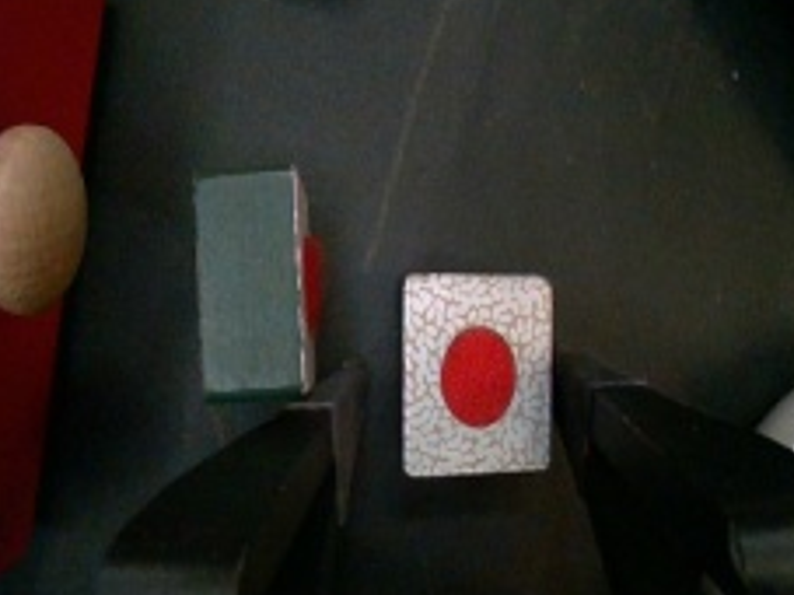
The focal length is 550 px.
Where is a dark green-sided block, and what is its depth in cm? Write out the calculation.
Pixel: (253, 225)
Edge pixels: (202, 288), (303, 283)
Apparent span = sqrt((303 - 202)^2 + (288 - 283)^2) = 101 px
Real span: about 2.2 cm
Depth = focal length * real span / apparent span = 550 * 2.2 / 101 = 12.0 cm
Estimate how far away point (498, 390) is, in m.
0.13
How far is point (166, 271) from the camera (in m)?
0.14
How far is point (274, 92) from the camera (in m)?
0.15
